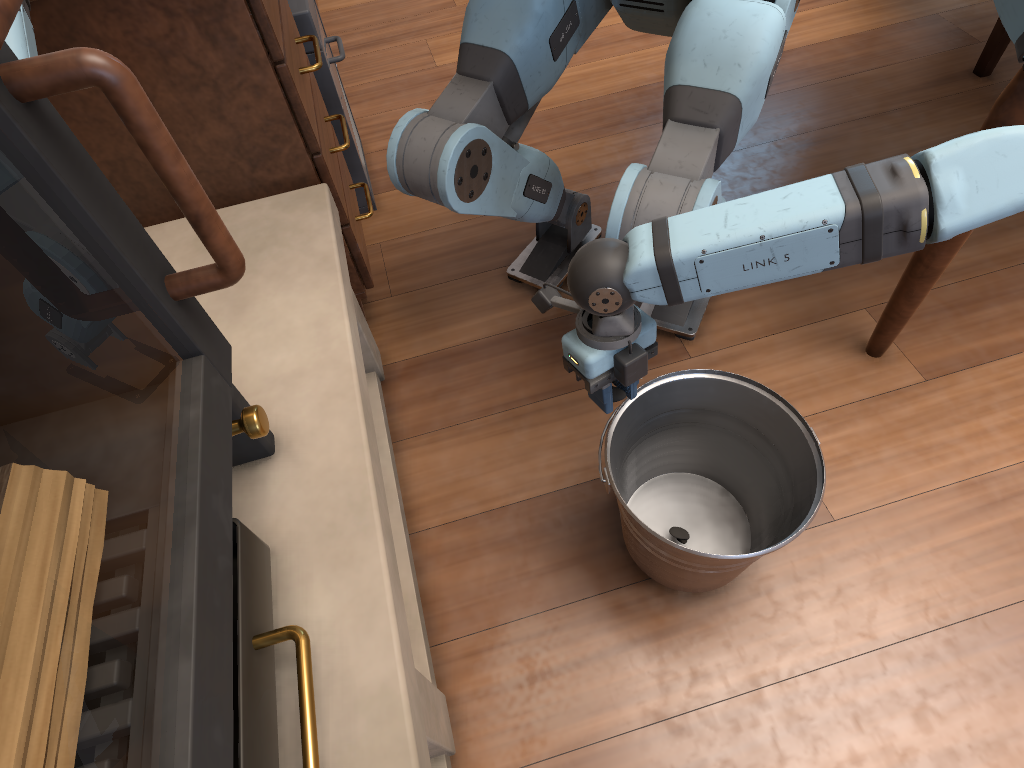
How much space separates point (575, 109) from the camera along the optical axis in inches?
69.05

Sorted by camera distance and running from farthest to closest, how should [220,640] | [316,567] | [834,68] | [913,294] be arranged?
[834,68]
[913,294]
[316,567]
[220,640]

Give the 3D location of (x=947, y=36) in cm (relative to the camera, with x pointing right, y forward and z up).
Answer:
(125.9, 178.7, 100.5)

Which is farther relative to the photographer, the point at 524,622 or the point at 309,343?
the point at 524,622

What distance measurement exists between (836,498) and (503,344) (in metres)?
0.67

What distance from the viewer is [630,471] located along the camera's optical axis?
3.272 feet

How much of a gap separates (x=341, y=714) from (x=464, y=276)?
1030 mm

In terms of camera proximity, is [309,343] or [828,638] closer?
[309,343]

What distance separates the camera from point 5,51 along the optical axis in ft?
1.11

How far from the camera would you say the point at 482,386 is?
4.026ft

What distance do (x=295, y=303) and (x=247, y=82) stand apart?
342 millimetres

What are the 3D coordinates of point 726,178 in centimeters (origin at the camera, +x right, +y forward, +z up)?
(52.7, 151.9, 50.5)

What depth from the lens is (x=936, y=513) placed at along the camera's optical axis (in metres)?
1.00

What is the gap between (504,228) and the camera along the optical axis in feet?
4.89

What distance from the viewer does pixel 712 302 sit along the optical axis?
129.5 cm

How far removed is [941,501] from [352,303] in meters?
0.98

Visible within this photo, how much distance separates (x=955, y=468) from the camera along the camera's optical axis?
1.04 metres

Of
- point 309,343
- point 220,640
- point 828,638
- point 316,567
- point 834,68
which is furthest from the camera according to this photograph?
point 834,68

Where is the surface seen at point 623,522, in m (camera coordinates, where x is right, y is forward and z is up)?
(0.166, 0.920, -0.206)

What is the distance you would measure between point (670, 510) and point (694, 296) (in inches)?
21.62

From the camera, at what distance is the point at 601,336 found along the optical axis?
638 mm

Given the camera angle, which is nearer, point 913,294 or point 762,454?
point 762,454

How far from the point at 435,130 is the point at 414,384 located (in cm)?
51.9
